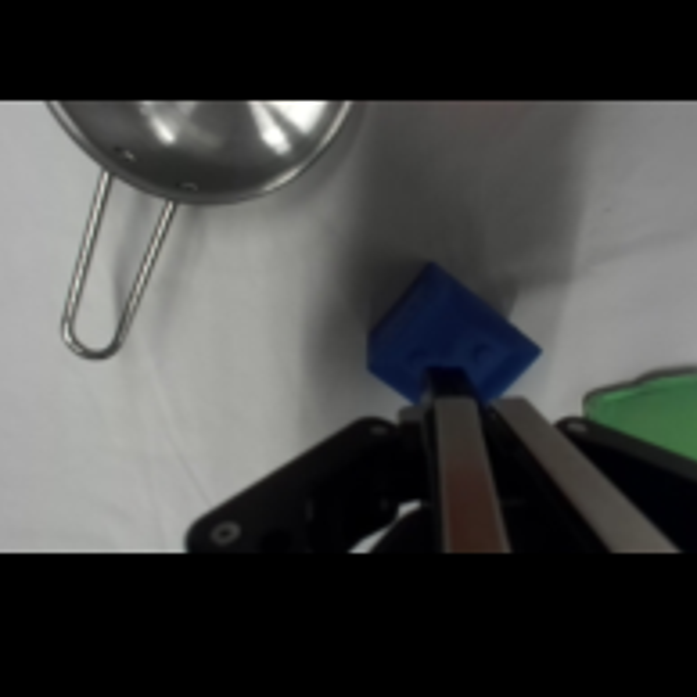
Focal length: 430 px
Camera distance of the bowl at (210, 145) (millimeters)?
Depth: 206 mm.
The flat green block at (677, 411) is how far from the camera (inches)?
Roughly 8.9 in.
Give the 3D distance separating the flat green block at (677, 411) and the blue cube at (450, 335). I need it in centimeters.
Somewhere around 14.2 cm.
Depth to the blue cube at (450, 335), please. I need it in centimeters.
Roughly 18.4 cm.
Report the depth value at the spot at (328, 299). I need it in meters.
I'd estimate 0.232 m.
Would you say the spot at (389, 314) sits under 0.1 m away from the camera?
no
